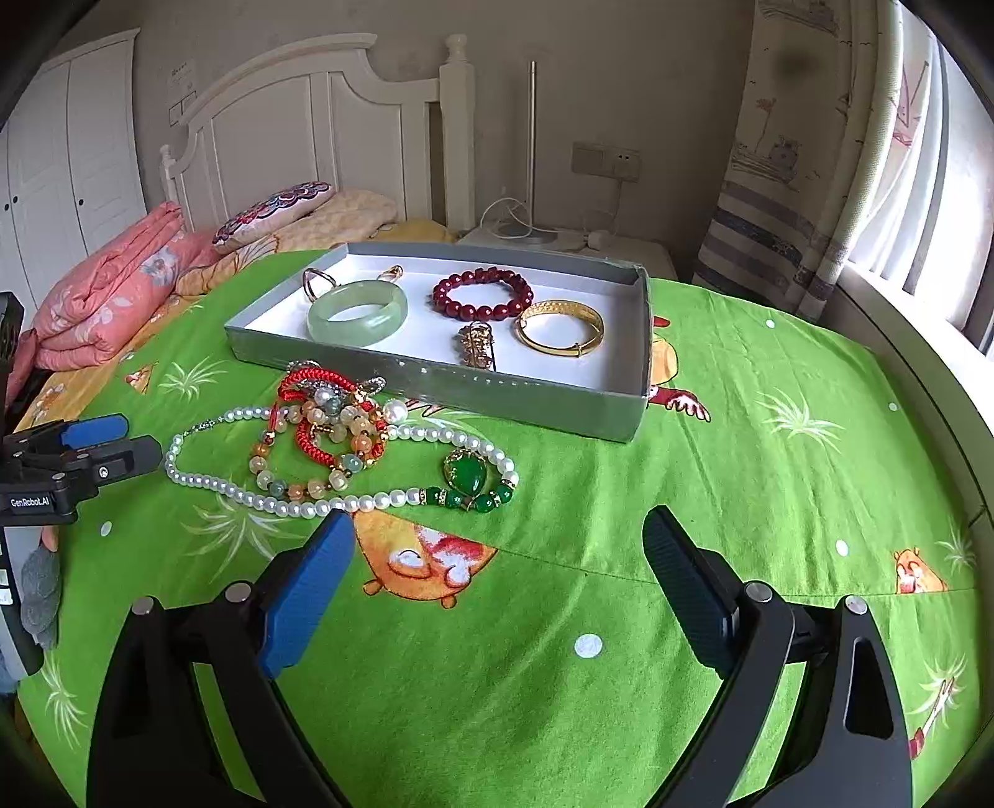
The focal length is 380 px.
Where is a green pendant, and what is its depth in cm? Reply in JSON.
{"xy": [464, 470], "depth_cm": 17.3}
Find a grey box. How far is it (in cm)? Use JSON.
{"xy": [571, 408], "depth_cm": 18.0}
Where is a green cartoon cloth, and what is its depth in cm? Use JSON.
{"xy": [550, 680], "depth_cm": 10.8}
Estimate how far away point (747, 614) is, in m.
0.061
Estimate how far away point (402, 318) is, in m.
0.259
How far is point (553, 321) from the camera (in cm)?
27.1
